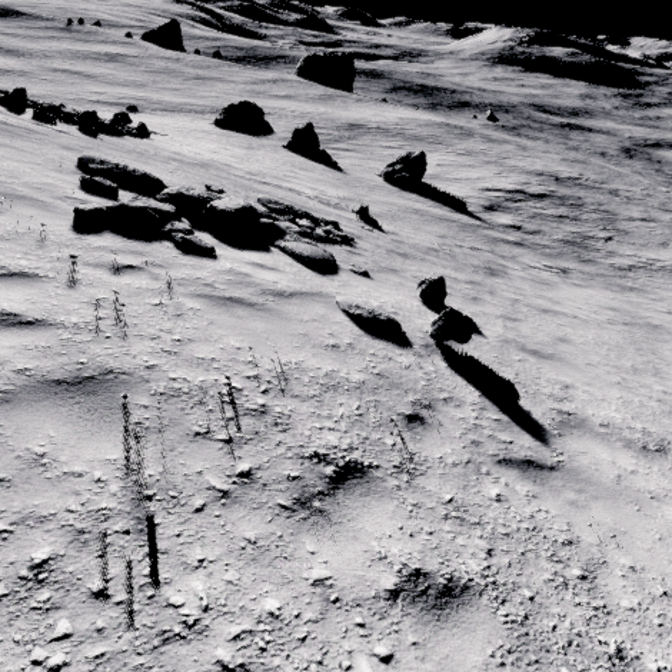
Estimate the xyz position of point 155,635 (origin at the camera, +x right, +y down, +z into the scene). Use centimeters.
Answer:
(-89, 146, 230)

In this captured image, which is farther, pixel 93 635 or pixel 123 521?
pixel 123 521

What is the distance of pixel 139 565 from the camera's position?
2.57m

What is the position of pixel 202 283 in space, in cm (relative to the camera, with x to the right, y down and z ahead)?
(-185, -73, 626)

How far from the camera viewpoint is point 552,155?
52.1 metres

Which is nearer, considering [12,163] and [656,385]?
[12,163]

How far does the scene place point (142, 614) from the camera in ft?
7.75

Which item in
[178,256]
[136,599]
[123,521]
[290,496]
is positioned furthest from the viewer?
[178,256]

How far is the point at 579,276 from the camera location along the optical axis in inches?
731

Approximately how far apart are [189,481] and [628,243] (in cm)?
2936

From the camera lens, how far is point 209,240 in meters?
8.22

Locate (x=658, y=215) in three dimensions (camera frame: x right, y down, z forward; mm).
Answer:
(23674, -8941, 33641)

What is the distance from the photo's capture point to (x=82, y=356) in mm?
3945

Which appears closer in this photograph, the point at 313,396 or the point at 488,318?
the point at 313,396

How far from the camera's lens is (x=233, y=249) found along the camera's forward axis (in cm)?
825

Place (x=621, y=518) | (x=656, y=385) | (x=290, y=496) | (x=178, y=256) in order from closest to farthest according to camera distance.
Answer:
(x=290, y=496) < (x=621, y=518) < (x=178, y=256) < (x=656, y=385)

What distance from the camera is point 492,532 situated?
3.86m

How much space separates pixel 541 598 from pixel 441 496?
0.98m

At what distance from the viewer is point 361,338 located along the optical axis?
21.1 feet

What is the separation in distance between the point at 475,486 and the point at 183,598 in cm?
280

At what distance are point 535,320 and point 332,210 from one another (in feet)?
28.2

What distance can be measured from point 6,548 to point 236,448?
1.57m

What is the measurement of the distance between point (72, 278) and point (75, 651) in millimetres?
4199
